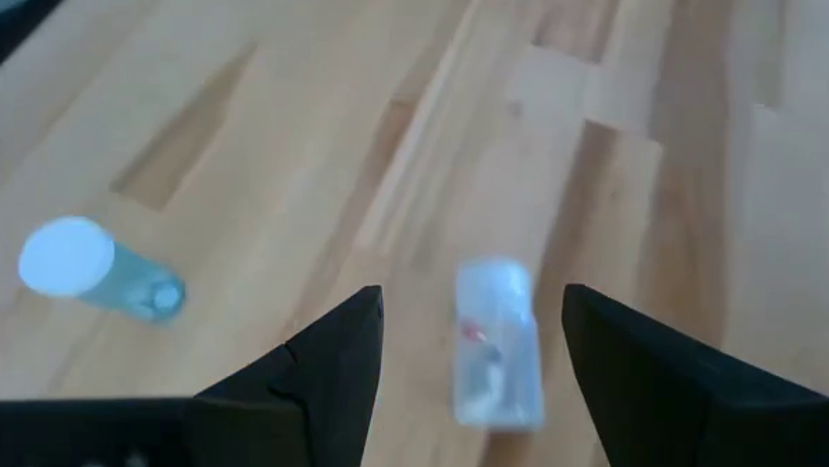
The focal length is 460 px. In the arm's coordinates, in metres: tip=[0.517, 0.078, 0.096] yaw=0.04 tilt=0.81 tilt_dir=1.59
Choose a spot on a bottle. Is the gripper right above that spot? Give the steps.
Bottle: at (499, 386)
Spot straight below the gripper: (456, 364)
Offset right in the picture ≈ 0.016 m
Offset up in the picture ≈ -0.011 m
Picture right, in the arm's axes = (cos(yaw), sin(yaw)) = (cos(0.04), sin(0.04)) = (0.999, 0.040)
Picture up, in the arm's axes = (-sin(yaw), cos(yaw)) = (-0.040, 0.999)
Move = offset right · picture right + offset up · picture up = 0.016 · (0.999, 0.040) + (-0.011) · (-0.040, 0.999) = (0.016, -0.010) m
Goal = tip + move = (0.517, 0.078) + (0.016, -0.010) = (0.533, 0.068) m
Distance to move = √(0.016² + (-0.010)²) = 0.019 m
Lined up (within 0.02 m)? 0.019 < 0.02, so yes
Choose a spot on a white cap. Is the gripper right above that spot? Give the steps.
White cap: at (66, 260)
Spot straight below the gripper: (456, 364)
Offset right in the picture ≈ -0.134 m
Offset up in the picture ≈ 0.023 m
Picture right, in the arm's axes = (cos(yaw), sin(yaw)) = (cos(0.04), sin(0.04)) = (0.999, 0.040)
Picture up, in the arm's axes = (-sin(yaw), cos(yaw)) = (-0.040, 0.999)
Move = offset right · picture right + offset up · picture up = -0.134 · (0.999, 0.040) + 0.023 · (-0.040, 0.999) = (-0.135, 0.018) m
Goal = tip + move = (0.517, 0.078) + (-0.135, 0.018) = (0.382, 0.096) m
Distance to move = √((-0.135)² + 0.018²) = 0.136 m
Lined up (within 0.02 m)? 0.136 ≥ 0.02, so no
